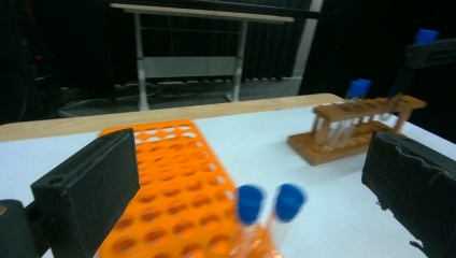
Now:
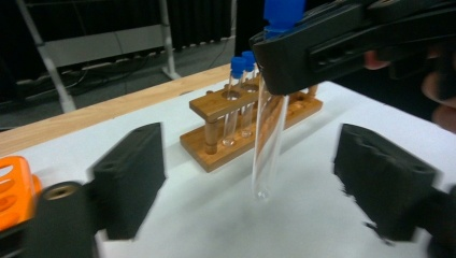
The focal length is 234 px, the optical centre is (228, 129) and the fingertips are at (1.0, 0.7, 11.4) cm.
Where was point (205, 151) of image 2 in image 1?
[312, 149]
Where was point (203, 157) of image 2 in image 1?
[310, 153]
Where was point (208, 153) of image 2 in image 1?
[314, 151]
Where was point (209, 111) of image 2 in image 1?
[333, 115]
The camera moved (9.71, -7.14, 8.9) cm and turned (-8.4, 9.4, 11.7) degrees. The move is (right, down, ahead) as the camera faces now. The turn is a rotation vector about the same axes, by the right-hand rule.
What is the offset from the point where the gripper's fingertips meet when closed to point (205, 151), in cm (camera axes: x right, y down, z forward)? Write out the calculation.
Match in image 1: (312, 149)
Lens distortion: small
Without the rotation = (312, 149) rotated by (8.4, -9.4, -11.7) degrees = (270, 102)
Shift in x = 270 - 205 = 65 px
Pixels from centre = 270 - 228 = 42 px
Depth = (focal length × move right - pixels from centre × move ahead) / shift = (234 × 9.71 - 42 × 8.9) / 65 = (2272.14 - 373.8) / 65 = 1898.34 / 65 = 29.2 cm
Right of the camera = (x - centre x) × depth / focal length = (205 - 228) × 29.2 / 234 = -2.9 cm
Down from the camera = (y - centre y) × depth / focal length = (151 - 129) × 29.2 / 234 = 2.7 cm
From the fingertips = (right, down, depth) - fingertips = (-2.9, 2.7, 29.2) - (1.0, 0.7, 11.4) = (-3.9, 2.0, 17.8) cm
Between the fingers? no
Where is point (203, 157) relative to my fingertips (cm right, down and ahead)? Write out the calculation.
Match in image 1: (310, 153)
Lens distortion: small
Without the rotation = (310, 153) rotated by (8.4, -9.4, -11.7) degrees = (269, 106)
Shift in x = 269 - 203 = 66 px
Pixels from centre = 269 - 228 = 41 px
Depth = (focal length × move right - pixels from centre × move ahead) / shift = (234 × 9.71 - 41 × 8.9) / 66 = (2272.14 - 364.9) / 66 = 1907.24 / 66 = 28.9 cm
Right of the camera = (x - centre x) × depth / focal length = (203 - 228) × 28.9 / 234 = -3.1 cm
Down from the camera = (y - centre y) × depth / focal length = (157 - 129) × 28.9 / 234 = 3.5 cm
From the fingertips = (right, down, depth) - fingertips = (-3.1, 3.5, 28.9) - (1.0, 0.7, 11.4) = (-4.1, 2.8, 17.5) cm
Between the fingers? no
